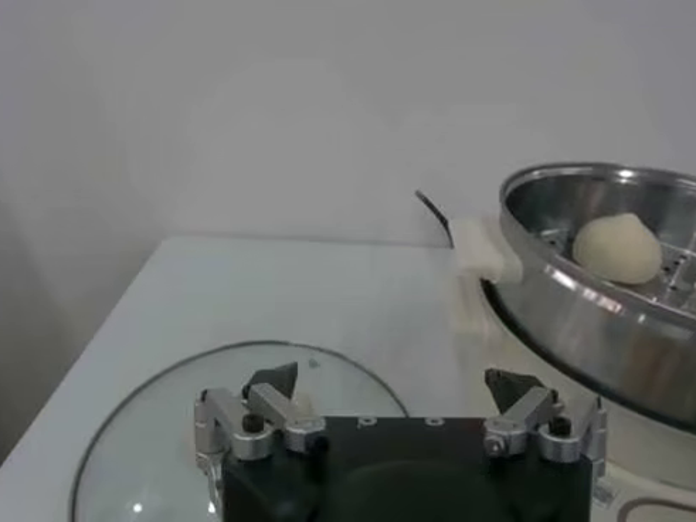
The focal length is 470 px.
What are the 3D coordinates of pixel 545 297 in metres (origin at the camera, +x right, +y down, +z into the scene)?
(0.133, 0.024, 0.308)

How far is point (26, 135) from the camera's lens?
640mm

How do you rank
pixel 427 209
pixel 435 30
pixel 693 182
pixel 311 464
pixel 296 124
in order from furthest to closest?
1. pixel 427 209
2. pixel 296 124
3. pixel 435 30
4. pixel 693 182
5. pixel 311 464

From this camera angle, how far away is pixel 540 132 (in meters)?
0.64

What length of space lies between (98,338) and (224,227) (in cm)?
25.2

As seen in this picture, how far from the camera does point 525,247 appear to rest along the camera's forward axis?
1.047ft

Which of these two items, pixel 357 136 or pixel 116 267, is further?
pixel 116 267

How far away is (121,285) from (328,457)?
70.2cm

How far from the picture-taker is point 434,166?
665mm

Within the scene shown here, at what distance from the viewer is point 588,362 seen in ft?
0.94

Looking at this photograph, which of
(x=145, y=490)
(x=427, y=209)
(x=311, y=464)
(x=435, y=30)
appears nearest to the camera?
(x=311, y=464)

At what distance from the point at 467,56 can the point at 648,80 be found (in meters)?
0.26

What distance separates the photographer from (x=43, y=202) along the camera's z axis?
0.69m

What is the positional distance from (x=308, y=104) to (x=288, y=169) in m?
0.10

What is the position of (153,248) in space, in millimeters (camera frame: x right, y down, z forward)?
(-296, -18, 725)

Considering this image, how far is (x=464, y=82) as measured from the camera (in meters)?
0.61

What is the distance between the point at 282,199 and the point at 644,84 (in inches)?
20.67

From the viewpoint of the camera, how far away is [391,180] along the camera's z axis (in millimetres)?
676

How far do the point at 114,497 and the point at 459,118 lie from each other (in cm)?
56.8

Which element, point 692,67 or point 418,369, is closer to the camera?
point 418,369

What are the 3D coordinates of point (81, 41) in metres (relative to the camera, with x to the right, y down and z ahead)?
(-0.328, -0.270, 0.585)

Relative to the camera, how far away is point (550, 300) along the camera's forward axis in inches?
11.92

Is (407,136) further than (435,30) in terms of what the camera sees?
Yes
